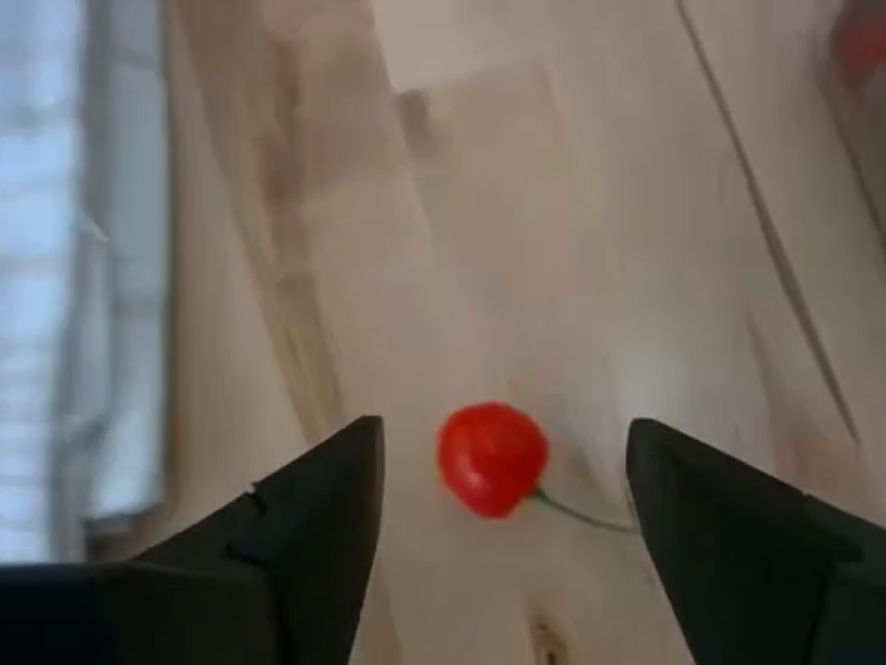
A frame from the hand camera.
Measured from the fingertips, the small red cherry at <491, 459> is 2 centimetres away.
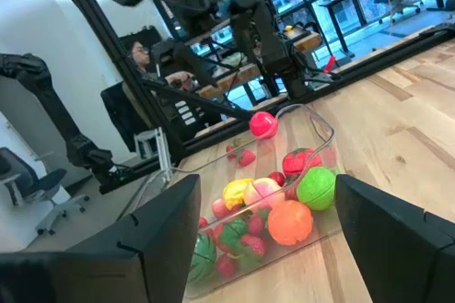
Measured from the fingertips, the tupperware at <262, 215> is 21 centimetres away.
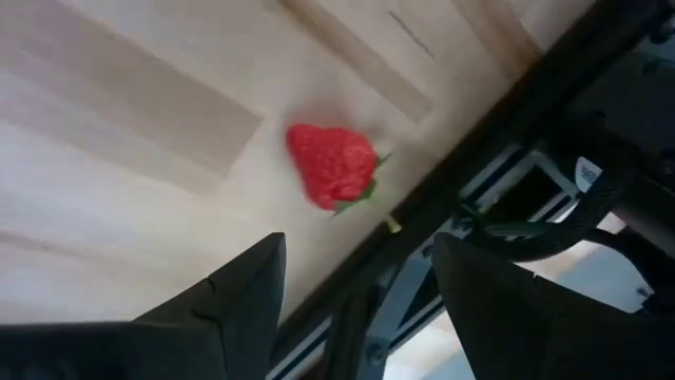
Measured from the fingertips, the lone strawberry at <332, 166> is 3 centimetres away.
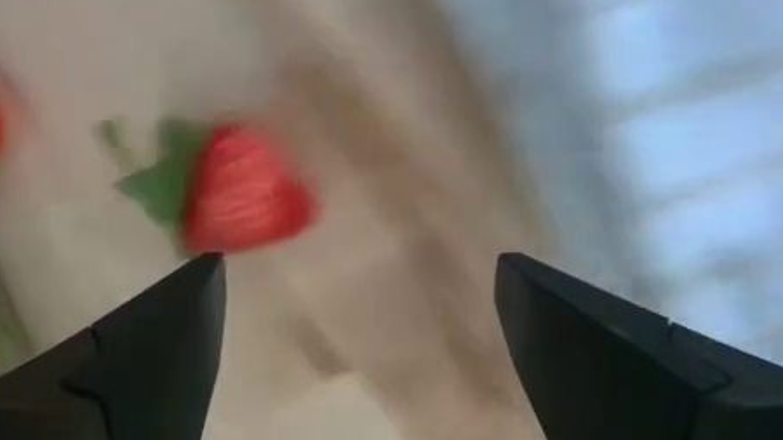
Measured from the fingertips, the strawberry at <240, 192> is 5 centimetres away.
